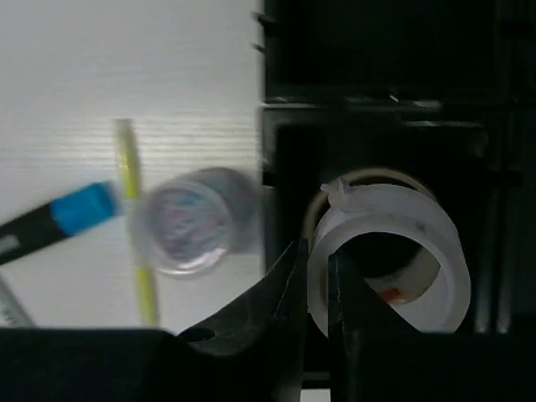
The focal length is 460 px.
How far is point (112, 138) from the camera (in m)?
0.302
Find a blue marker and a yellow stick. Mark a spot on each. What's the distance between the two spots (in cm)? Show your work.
Blue marker: pixel (68, 215), depth ~ 29.5 cm
Yellow stick: pixel (127, 162), depth ~ 30.5 cm
Gap in the image plane ~ 5.0 cm
Depth gap = 30.5 - 29.5 = 1.0 cm
Distance = sqrt(gap in the image plane**2 + depth gap**2) = sqrt(5.0**2 + 1.0**2) = 5.1 cm
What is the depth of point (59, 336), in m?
0.034
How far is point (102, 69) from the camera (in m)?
0.296
